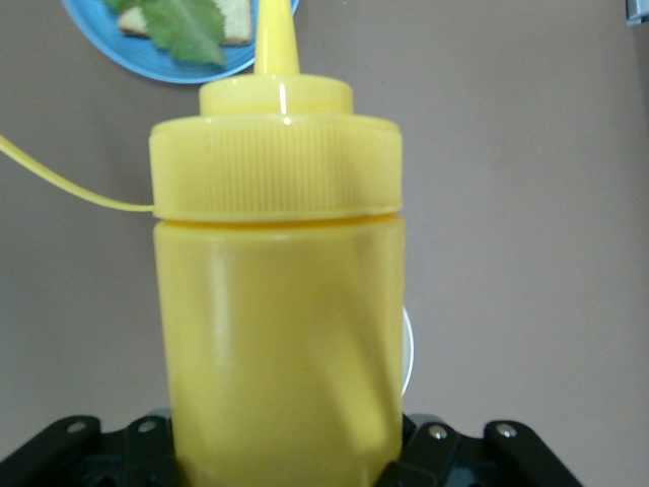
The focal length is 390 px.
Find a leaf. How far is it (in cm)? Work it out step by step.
Position in the image: (188, 27)
Opposite edges: (148, 32), (223, 32)
Span in the image = 223 − 148 = 75 px
Real span ≈ 6.1 cm
Depth = focal length × real span / span in the image = 390 × 6.1 / 75 = 31.7 cm
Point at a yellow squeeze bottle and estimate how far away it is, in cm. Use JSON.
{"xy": [278, 183], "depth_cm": 7.2}
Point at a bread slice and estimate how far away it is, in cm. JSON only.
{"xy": [237, 17], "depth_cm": 33.0}
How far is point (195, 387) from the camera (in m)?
0.082
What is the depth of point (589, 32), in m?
0.376
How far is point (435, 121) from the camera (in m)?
0.372
